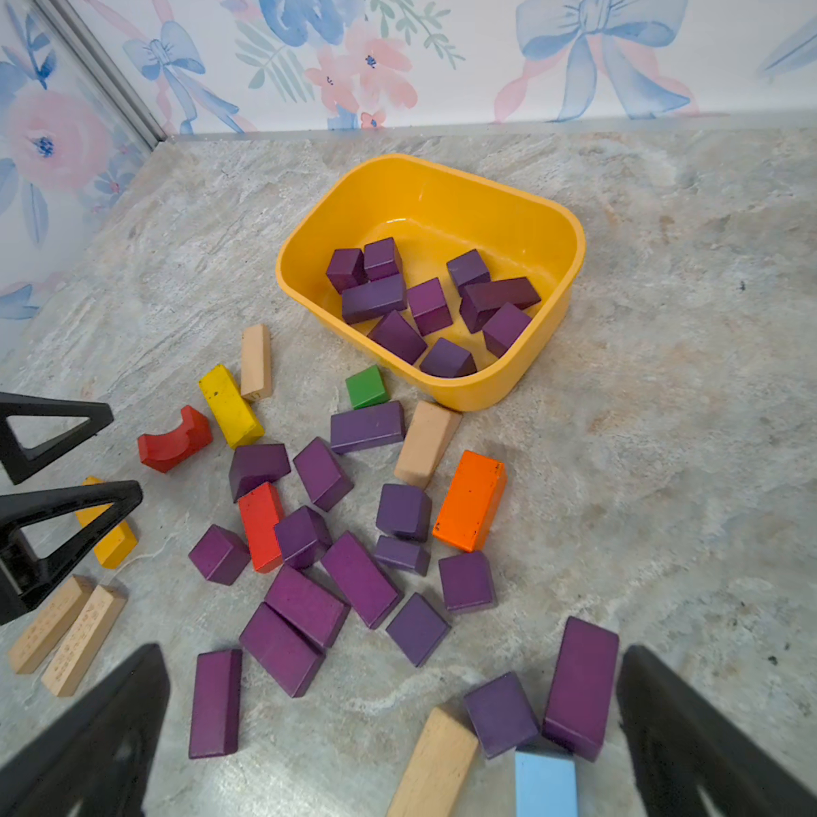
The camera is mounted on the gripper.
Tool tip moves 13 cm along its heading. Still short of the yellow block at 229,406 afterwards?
yes
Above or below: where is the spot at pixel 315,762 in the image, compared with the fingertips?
below
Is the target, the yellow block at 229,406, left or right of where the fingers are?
left
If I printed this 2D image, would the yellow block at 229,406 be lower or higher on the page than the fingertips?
higher
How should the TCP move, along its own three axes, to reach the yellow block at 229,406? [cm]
17.0 cm left / 10.9 cm down / 33.4 cm forward
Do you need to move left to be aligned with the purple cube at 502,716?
no
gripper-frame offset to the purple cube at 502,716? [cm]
5.6 cm right / 17.7 cm down / 10.0 cm forward
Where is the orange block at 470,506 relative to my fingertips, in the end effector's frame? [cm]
4.4 cm right / 11.1 cm down / 19.4 cm forward
